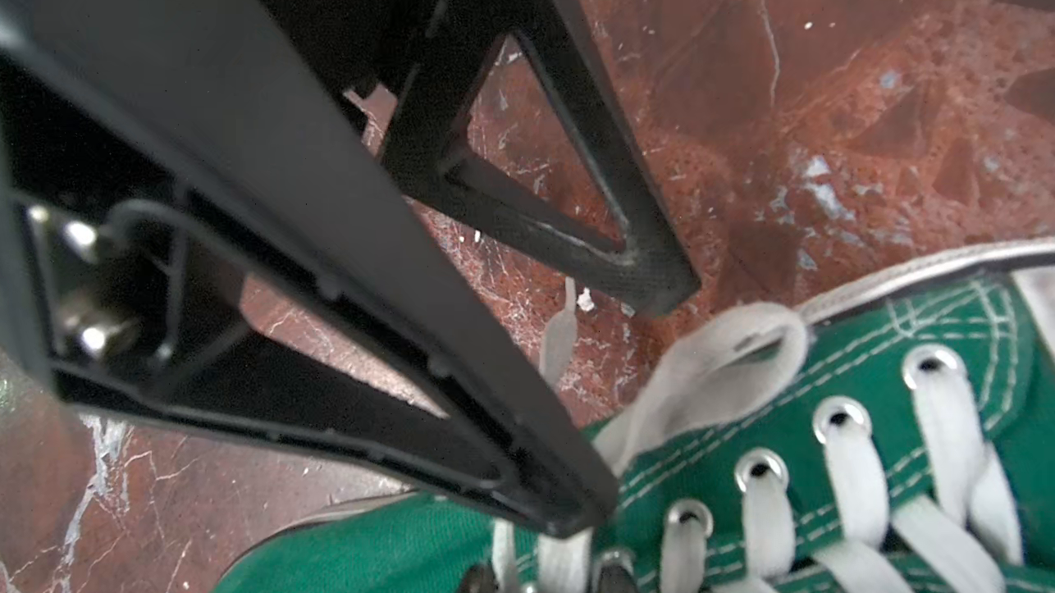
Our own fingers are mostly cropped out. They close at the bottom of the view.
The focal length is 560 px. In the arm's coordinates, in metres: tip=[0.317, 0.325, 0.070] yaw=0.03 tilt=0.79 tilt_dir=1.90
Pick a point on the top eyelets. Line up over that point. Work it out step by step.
Top eyelets: pixel (685, 513)
Where the gripper would land: (533, 591)
Gap right in the image ~ 0.024 m
Gap up in the image ~ 0.009 m
Image right, in the arm's axes = (cos(yaw), sin(yaw)) = (cos(0.03), sin(0.03)) = (1.000, 0.030)
Image up, in the arm's axes = (-sin(yaw), cos(yaw)) = (-0.030, 1.000)
Move = gap right * image right + gap up * image up = 0.024 * (1.000, 0.030) + 0.009 * (-0.030, 1.000) = (0.024, 0.010) m
Goal = tip + move = (0.317, 0.325) + (0.024, 0.010) = (0.341, 0.335) m
Distance to move = sqrt(0.024**2 + 0.010**2) = 0.026 m
Lined up to begin with (within 0.02 m)? 0.026 >= 0.02, so no
